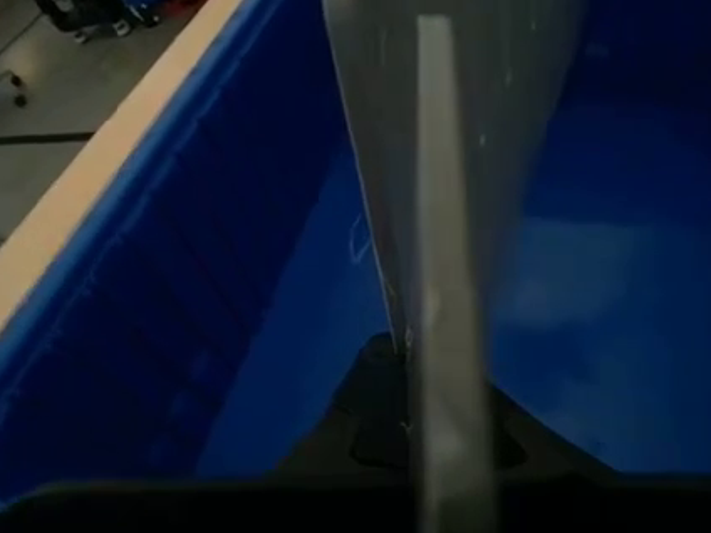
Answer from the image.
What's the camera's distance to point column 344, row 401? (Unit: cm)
7.5 cm.

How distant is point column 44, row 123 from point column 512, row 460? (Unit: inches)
121.7 in.

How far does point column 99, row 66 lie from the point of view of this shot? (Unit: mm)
2787 mm.

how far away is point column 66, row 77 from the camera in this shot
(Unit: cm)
285.8 cm.

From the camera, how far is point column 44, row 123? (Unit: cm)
264.5 cm.

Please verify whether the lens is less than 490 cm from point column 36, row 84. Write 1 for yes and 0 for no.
1

